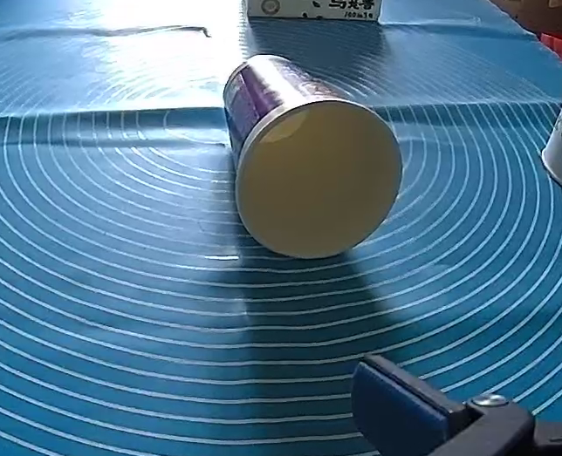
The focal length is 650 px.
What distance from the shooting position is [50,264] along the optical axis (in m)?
0.293

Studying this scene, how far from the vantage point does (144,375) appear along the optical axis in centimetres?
24.7

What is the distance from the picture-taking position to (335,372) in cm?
25.7

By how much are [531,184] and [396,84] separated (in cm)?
14.7

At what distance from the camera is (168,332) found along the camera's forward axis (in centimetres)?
26.7

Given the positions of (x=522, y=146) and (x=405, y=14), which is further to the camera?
(x=405, y=14)

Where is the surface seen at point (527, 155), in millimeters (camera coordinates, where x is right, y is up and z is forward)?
(168, 46, 416)

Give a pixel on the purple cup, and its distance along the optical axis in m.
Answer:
(304, 166), 0.286 m

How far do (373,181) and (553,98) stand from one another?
282 millimetres

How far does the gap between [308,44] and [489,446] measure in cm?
48.8

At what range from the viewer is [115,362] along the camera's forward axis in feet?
0.823

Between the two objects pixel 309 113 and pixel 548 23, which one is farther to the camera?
pixel 548 23

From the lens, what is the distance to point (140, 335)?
0.865 ft

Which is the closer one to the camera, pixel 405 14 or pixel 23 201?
pixel 23 201

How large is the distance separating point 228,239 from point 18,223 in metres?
0.108

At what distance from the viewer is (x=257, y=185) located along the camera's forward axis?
0.286m

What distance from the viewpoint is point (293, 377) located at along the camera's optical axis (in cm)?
25.4

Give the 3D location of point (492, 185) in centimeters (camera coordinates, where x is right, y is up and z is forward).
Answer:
(13.0, 2.5, 38.3)
